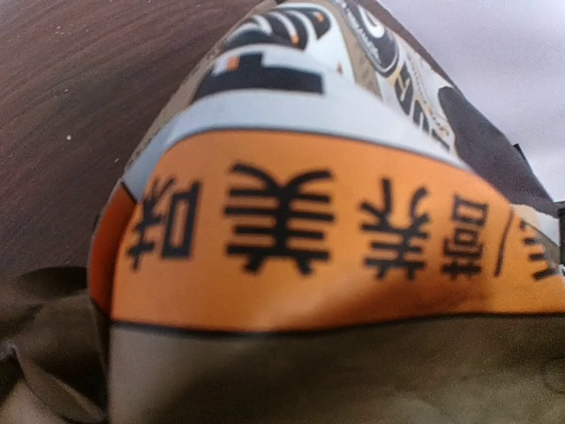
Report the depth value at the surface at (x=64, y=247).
Looks like 18.3 cm.
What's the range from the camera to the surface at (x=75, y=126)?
Approximately 20.4 cm.
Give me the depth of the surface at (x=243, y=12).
I'd estimate 29.6 cm.
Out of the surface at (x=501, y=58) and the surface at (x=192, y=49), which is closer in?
The surface at (x=192, y=49) sits closer.
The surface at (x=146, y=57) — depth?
Roughly 24.0 cm.
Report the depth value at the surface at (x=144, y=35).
Roughly 24.5 cm from the viewpoint.
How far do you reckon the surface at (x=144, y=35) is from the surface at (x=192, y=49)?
roughly 5.8 cm
